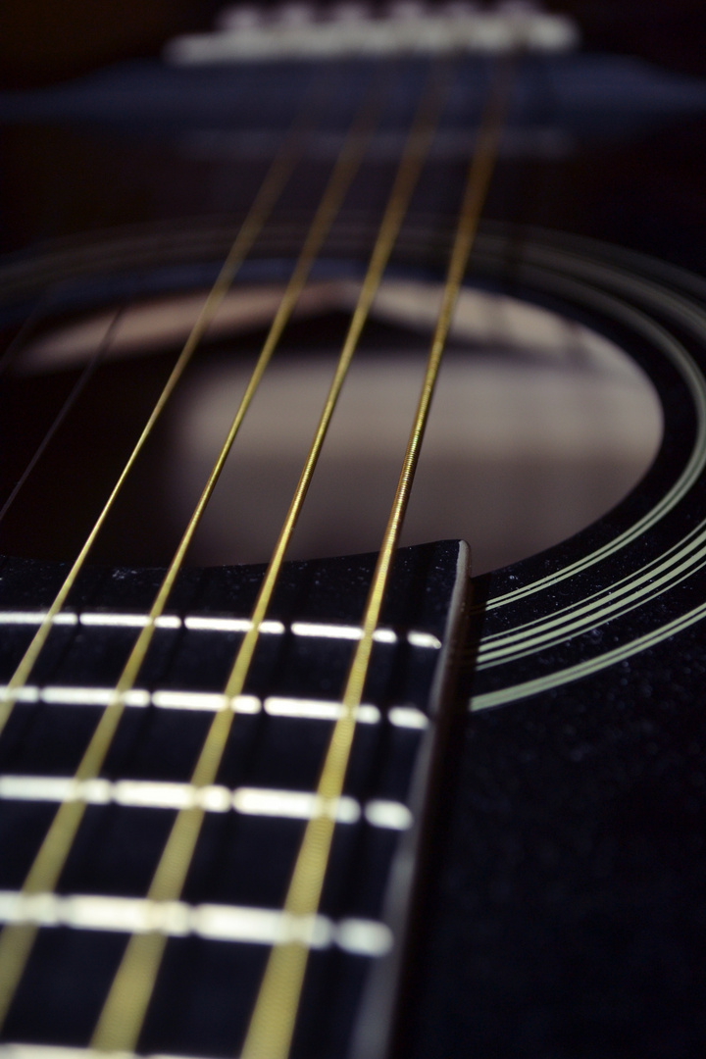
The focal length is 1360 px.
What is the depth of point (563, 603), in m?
0.18
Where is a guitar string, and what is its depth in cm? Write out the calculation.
Position in the image: (210, 755)
Edges: (114, 1044), (439, 74)
Apparent size = √((439 - 114)² + (1044 - 74)²) = 1023 px
True size ≈ 12.0 cm
Depth = focal length × true size / apparent size = 1360 × 12.0 / 1023 = 16.0 cm
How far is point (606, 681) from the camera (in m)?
0.17
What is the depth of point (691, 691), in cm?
16.8
